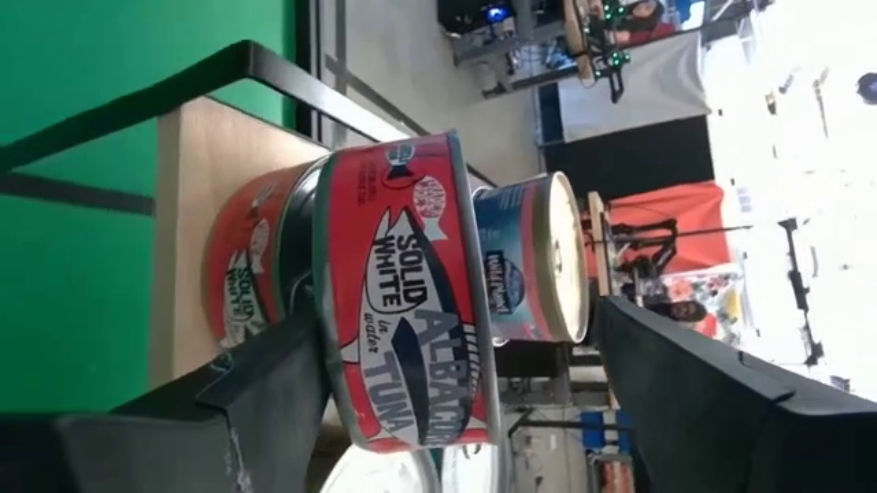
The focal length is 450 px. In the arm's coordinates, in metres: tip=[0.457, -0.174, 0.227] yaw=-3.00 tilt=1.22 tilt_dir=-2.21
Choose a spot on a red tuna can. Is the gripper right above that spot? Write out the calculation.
Red tuna can: pixel (398, 296)
Where the gripper would land: (26, 361)
Error right in the picture ≈ -0.026 m (measured in the arm's xy plane; from this camera angle, the point appears right of the landing spot)
Error up in the picture ≈ 0.001 m
Picture right, in the arm's axes = (cos(yaw), sin(yaw)) = (cos(-3.00), sin(-3.00)) = (-0.990, -0.141)
Picture up, in the arm's axes = (-sin(yaw), cos(yaw)) = (0.141, -0.990)
Move = error right × picture right + error up × picture up = -0.026 × (-0.990, -0.141) + 0.001 × (0.141, -0.990) = (0.026, 0.003) m
Goal = tip + move = (0.457, -0.174) + (0.026, 0.003) = (0.483, -0.171) m
Length of the move = √(0.026² + 0.003²) = 0.026 m
Lined up (within 0.02 m)? 0.026 ≥ 0.02, so no
